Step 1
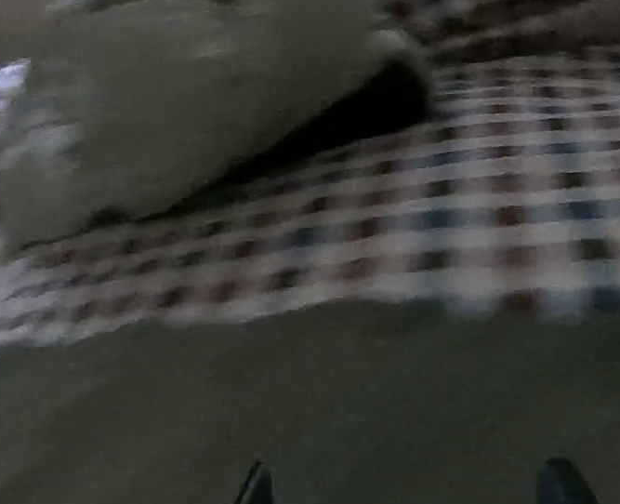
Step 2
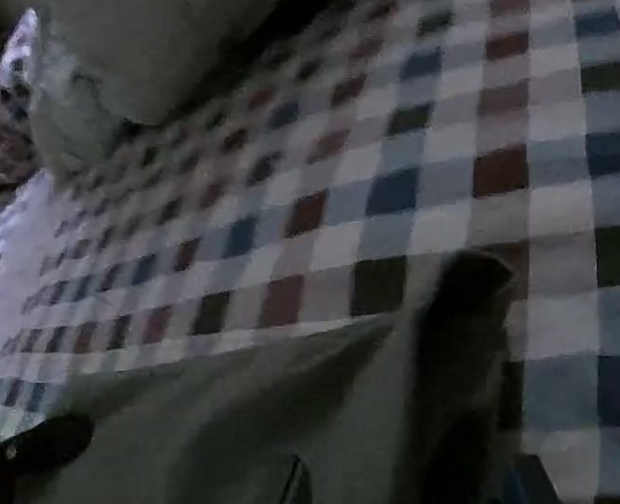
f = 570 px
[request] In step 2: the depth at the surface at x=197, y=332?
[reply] 28.6 centimeters
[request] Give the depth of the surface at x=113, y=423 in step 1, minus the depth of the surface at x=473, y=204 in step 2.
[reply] 10.0 centimeters
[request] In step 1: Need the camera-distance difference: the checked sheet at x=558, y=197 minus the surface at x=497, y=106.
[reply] -15.8 centimeters
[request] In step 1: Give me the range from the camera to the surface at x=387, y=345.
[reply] 30.4 centimeters
